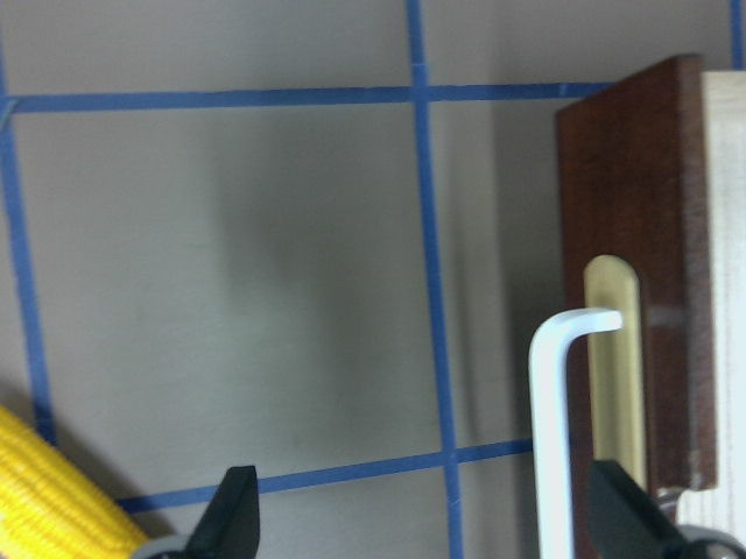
What do the fingertips have to move, sideways, up/down and forward/back, to reach the white handle? In millimetres, please. A rough figure will do. Just the number. Positive means right and down and forward.
[+60, -35, +51]

The corn: left or right of the hand?
left

How should the TCP move vertically in its camera image, up or down, to point straight at the corn?
down

Give the along-axis distance from the fingertip plane to the corn. In millimetres, please. A rough figure will do. Just the number.
117

